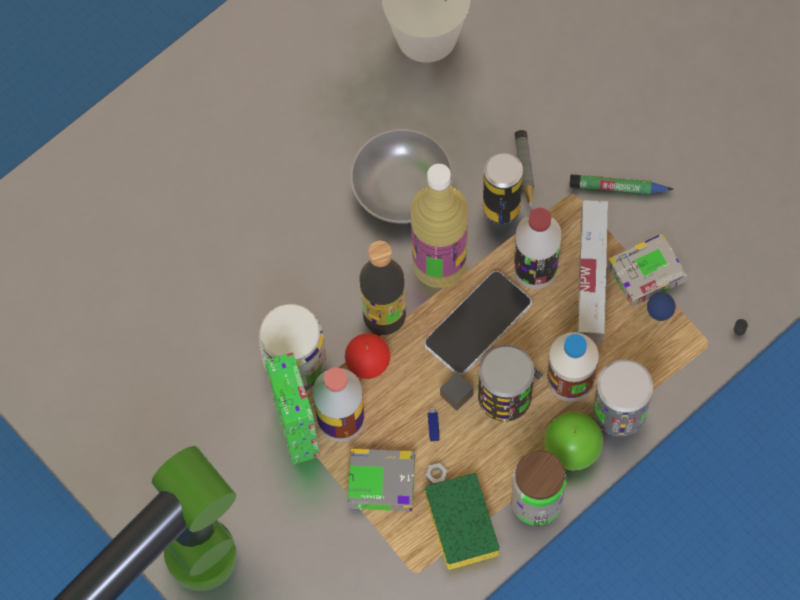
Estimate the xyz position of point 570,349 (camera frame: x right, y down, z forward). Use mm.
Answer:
(225, 65, 3135)

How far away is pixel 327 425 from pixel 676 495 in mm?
955

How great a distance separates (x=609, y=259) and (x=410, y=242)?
28.1cm

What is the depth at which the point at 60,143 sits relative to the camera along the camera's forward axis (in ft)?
11.190

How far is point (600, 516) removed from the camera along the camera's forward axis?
3.933 meters

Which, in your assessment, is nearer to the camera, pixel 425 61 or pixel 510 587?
pixel 425 61

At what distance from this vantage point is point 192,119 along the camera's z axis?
11.223 feet

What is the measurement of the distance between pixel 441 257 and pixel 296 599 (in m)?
0.499

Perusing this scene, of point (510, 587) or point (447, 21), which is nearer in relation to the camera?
point (447, 21)

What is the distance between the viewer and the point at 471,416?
3248 mm

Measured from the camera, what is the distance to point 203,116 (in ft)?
11.227

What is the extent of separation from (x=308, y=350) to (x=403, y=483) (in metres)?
0.220

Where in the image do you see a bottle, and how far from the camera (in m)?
[439, 230], 3.137 m

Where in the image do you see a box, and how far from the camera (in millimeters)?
(381, 479), 3189 millimeters

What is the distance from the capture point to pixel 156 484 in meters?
2.925

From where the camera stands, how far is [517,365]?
10.358 ft

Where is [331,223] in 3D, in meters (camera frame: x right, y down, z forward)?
(-0.097, -0.108, 3.357)

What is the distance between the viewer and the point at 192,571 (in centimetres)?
305.9
